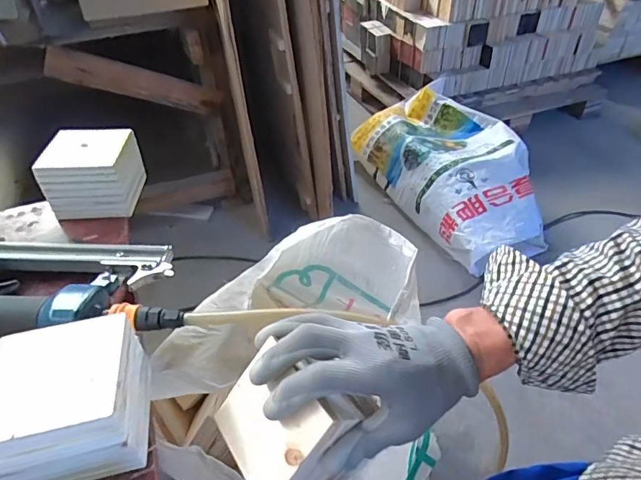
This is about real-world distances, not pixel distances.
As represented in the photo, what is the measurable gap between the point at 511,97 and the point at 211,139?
121.7 centimetres

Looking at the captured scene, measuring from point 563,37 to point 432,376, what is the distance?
2.02 m

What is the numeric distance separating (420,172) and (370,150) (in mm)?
249

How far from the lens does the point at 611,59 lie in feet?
6.83

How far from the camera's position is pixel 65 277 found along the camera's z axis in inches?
19.02

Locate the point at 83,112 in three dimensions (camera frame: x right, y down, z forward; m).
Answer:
(-1.073, -0.577, 2.107)

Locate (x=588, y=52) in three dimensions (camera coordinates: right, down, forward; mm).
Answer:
(1167, -819, 1935)

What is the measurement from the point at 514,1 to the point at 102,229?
1.76m

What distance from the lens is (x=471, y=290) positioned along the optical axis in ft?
4.20

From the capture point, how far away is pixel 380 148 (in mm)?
1562

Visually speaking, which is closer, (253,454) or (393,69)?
(253,454)

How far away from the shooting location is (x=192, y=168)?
2443 mm

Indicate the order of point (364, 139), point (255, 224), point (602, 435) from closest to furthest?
1. point (602, 435)
2. point (255, 224)
3. point (364, 139)

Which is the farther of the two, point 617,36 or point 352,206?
point 617,36

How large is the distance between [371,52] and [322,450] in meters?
1.90

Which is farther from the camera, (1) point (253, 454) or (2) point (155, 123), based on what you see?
(2) point (155, 123)

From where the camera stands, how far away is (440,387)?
328 mm

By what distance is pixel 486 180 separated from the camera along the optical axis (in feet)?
4.25

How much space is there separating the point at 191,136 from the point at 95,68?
1097 millimetres

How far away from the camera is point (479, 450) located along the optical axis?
0.97m

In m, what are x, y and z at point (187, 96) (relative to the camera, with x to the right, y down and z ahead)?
(-0.367, -0.397, 1.277)

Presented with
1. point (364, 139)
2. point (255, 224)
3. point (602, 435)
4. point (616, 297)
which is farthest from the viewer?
point (364, 139)

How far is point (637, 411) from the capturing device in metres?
1.00
